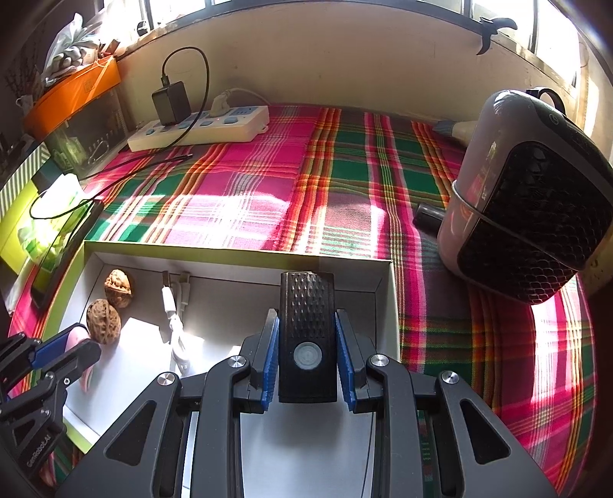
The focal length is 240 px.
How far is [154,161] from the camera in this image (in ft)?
0.895

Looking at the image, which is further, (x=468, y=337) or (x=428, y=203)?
(x=428, y=203)

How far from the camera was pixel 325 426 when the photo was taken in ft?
0.330

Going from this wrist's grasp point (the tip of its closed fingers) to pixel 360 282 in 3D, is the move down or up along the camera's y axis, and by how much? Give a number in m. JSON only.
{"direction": "up", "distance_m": 0.021}

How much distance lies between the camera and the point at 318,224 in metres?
0.182

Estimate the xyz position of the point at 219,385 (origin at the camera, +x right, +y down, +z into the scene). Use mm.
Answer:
(-28, 42, 66)

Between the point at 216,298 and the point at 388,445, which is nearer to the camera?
the point at 388,445

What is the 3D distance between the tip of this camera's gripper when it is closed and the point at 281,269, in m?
0.033

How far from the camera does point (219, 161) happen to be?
0.246m

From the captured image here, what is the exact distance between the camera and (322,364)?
0.331ft

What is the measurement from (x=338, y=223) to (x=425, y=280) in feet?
0.261

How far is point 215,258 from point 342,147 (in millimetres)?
204

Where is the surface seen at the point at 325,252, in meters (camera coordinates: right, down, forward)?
(0.015, -0.003, 0.167)

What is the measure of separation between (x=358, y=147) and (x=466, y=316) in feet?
0.711

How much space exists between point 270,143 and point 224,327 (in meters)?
0.223

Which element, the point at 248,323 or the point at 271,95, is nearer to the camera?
the point at 248,323

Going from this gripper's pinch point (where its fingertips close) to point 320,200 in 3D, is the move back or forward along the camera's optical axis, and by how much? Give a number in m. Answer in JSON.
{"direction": "forward", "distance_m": 0.068}

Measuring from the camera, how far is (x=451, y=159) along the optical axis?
0.243 metres

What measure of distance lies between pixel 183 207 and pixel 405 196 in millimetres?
212

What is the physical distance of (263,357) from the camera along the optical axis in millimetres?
83

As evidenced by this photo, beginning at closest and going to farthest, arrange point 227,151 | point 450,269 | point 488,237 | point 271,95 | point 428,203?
point 488,237 → point 450,269 → point 428,203 → point 227,151 → point 271,95

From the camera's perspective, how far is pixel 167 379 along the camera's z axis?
6.4 cm

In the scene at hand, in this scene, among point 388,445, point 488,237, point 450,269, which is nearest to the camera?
point 388,445

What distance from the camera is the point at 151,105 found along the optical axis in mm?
354

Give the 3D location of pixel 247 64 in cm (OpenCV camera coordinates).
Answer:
(-9.7, -32.5, 29.1)

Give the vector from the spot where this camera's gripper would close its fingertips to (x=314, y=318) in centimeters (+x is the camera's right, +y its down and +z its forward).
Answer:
(0.4, -0.7, -1.9)

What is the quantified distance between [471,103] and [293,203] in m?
0.354
